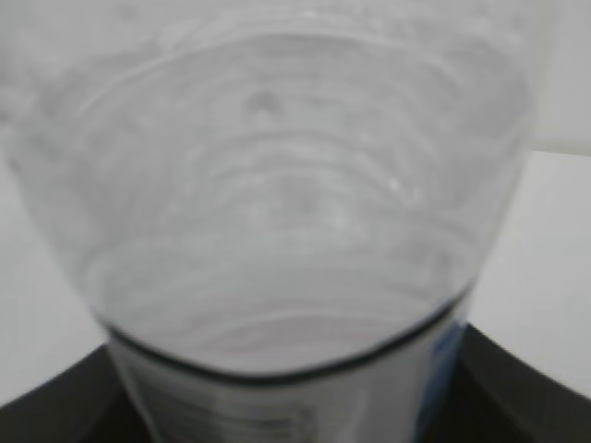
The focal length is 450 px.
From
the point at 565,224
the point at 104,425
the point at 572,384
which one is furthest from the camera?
the point at 565,224

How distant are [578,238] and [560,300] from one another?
65 mm

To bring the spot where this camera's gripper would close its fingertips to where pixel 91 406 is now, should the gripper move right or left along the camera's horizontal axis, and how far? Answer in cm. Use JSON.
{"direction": "left", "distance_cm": 2.9}

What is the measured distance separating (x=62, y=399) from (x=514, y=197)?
1.166 ft

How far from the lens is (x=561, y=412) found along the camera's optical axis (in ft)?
0.21

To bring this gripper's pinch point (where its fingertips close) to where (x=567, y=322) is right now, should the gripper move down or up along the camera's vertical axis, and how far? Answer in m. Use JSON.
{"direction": "down", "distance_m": 0.041}

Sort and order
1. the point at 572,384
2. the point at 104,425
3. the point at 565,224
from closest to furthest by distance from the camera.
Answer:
the point at 104,425 → the point at 572,384 → the point at 565,224

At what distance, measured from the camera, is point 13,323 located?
0.918 feet

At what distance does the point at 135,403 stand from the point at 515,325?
0.787 feet

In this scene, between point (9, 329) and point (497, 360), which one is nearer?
point (497, 360)

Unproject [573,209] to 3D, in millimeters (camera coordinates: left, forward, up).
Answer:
(-205, 339, -4)

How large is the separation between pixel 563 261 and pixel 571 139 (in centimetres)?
17.3

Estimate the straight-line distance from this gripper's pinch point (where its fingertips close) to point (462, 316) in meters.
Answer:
0.17

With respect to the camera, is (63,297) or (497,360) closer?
(497,360)

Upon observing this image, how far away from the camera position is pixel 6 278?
31.3 cm

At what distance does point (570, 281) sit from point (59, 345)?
309 mm

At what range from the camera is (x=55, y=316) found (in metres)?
0.28

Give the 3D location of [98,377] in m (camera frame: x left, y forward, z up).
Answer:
(0.033, 0.076, -0.029)

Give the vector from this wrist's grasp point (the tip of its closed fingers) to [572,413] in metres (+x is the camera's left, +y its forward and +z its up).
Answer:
(-0.040, -0.057, -0.004)

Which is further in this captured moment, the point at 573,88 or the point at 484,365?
the point at 573,88

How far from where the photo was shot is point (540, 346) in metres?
0.25

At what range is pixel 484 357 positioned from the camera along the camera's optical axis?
8.1cm

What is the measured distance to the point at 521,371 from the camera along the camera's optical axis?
0.08 m

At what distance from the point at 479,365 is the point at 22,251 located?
1.136ft

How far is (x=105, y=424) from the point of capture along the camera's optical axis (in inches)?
2.52

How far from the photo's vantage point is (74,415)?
0.07 meters

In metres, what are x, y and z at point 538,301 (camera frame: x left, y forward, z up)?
(-0.144, 0.272, -0.058)
